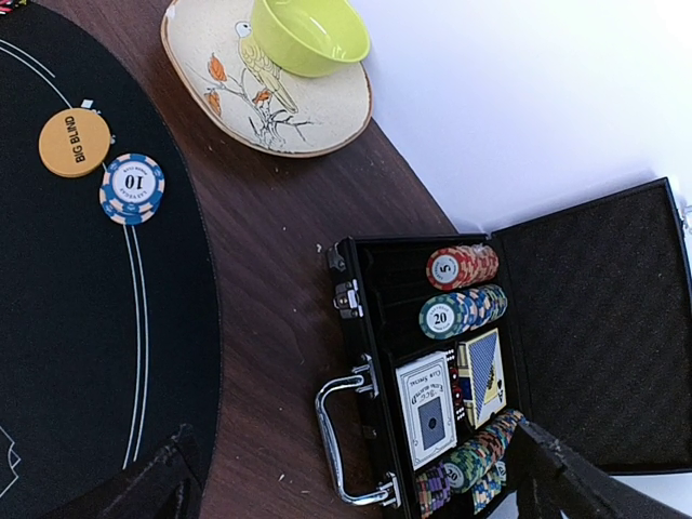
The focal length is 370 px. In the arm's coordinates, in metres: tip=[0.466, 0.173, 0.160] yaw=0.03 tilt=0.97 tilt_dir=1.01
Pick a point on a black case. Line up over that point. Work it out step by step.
Black case: at (595, 327)
Going straight down, the gripper lands at: (208, 411)
Gap right in the image ≈ 0.329 m
Gap up in the image ≈ 0.056 m
Image right, in the arm's axes = (cos(yaw), sin(yaw)) = (cos(0.03), sin(0.03)) = (1.000, 0.030)
Image up, in the arm's axes = (-sin(yaw), cos(yaw)) = (-0.030, 1.000)
Move = gap right × image right + gap up × image up = 0.329 × (1.000, 0.030) + 0.056 × (-0.030, 1.000) = (0.327, 0.066) m
Target = tip + move = (0.466, 0.173) + (0.327, 0.066) = (0.793, 0.239) m
Distance to move = √(0.327² + 0.066²) = 0.334 m
Lined up before the move (within 0.02 m)? 0.334 ≥ 0.02, so no
